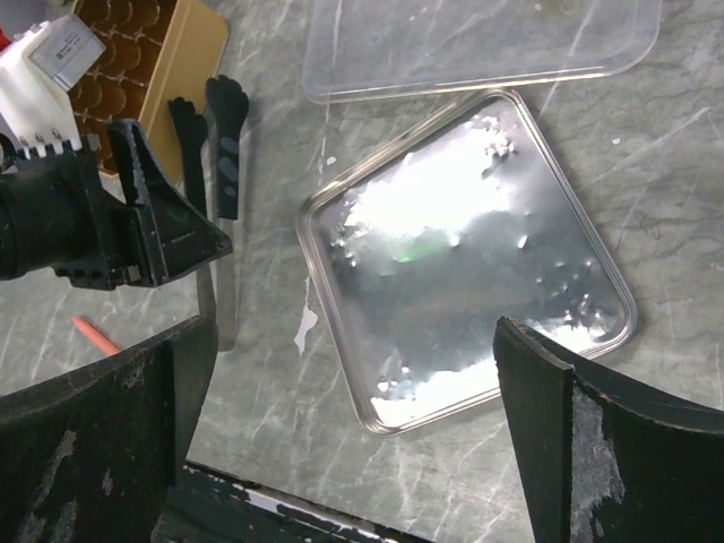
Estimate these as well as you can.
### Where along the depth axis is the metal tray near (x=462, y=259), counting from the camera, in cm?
Close to 31.8 cm.

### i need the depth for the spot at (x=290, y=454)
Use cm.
Maybe 36.8 cm.

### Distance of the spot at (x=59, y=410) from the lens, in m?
0.079 m.

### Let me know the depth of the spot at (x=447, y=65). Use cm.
34.4 cm.

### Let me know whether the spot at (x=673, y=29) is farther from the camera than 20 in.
No.

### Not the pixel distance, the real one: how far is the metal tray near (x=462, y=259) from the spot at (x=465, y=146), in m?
approx 0.077 m

